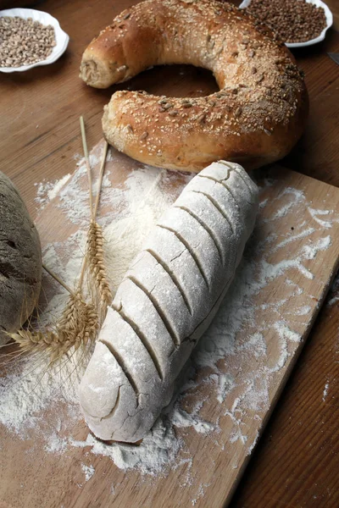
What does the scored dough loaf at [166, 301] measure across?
78 mm
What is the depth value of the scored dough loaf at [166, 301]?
637 mm
